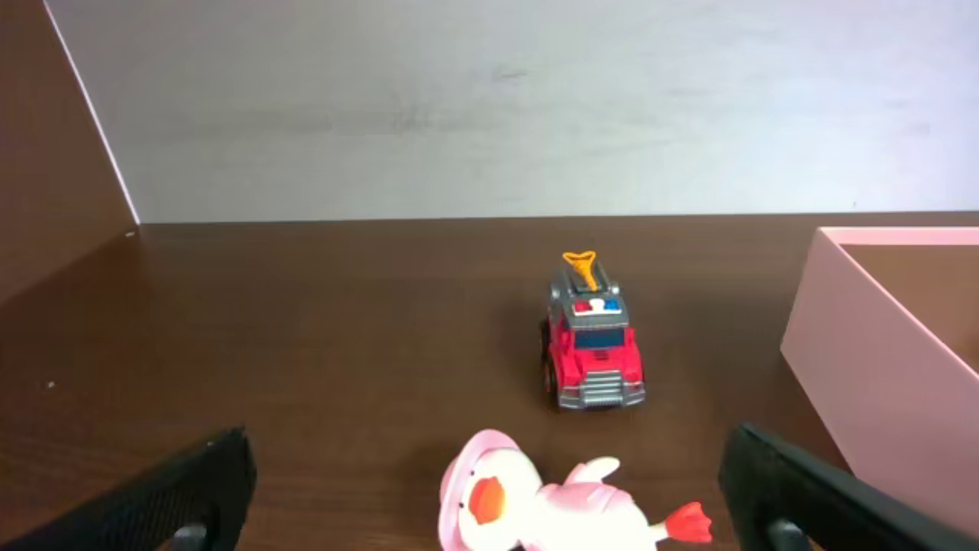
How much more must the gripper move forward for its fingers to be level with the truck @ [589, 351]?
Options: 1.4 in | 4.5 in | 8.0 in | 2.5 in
8.0 in
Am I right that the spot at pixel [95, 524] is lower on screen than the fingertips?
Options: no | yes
yes
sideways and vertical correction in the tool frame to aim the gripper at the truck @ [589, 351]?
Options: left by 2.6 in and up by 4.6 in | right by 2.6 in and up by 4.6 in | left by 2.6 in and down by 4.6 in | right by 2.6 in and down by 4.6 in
right by 2.6 in and down by 4.6 in
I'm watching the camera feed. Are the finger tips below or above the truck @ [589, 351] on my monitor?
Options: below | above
below
